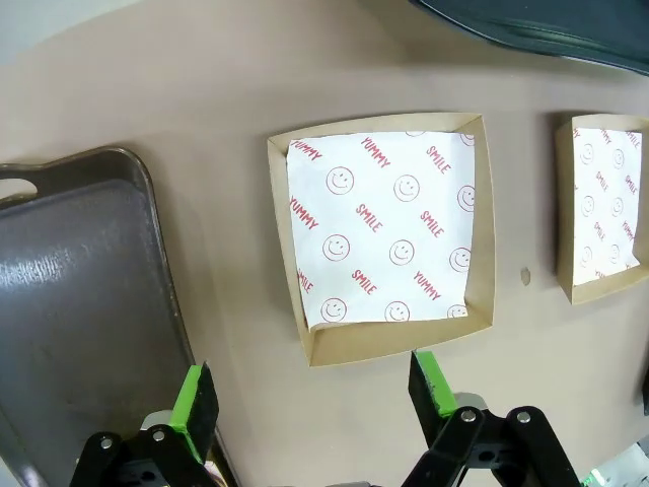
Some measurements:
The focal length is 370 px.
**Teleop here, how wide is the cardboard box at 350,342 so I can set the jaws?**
5.4 inches

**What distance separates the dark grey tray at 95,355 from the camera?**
9.6 inches

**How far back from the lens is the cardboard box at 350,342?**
9.5 inches

